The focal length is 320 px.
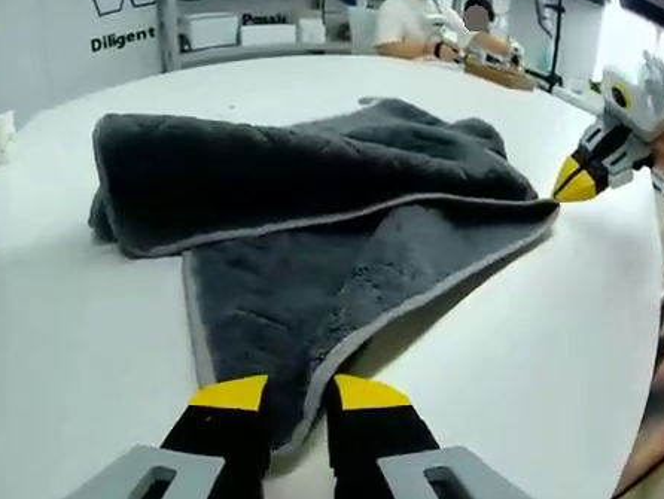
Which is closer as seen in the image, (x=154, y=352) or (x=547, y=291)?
(x=154, y=352)

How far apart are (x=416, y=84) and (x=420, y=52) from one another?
738 mm

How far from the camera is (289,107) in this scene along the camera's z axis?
44.7 centimetres

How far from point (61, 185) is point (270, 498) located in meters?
0.361

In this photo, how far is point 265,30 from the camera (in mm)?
1955

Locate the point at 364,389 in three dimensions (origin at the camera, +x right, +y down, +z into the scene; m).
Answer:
(0.011, 0.046, 0.097)

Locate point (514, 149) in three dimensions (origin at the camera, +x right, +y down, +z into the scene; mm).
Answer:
(284, -147, 408)

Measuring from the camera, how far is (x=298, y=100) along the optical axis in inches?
19.18

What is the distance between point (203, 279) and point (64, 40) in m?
2.663

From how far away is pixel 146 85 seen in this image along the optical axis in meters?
0.643

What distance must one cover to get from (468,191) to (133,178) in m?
0.244

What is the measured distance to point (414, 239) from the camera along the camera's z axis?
7.51 inches

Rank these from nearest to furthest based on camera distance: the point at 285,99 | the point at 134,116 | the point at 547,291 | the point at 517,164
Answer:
the point at 134,116 < the point at 547,291 < the point at 517,164 < the point at 285,99

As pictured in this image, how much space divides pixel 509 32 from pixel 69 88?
19.545ft

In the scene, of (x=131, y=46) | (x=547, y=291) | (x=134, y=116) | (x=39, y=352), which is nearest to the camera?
(x=39, y=352)

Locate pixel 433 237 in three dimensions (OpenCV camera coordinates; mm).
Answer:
(67, -7, 200)

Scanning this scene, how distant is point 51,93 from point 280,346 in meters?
2.703

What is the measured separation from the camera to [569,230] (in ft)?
0.835

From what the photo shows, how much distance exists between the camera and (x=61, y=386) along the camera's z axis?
4.18 inches

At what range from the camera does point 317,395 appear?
112mm

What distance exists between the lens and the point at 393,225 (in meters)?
0.200

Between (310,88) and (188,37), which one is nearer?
(310,88)

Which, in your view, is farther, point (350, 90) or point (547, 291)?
point (350, 90)
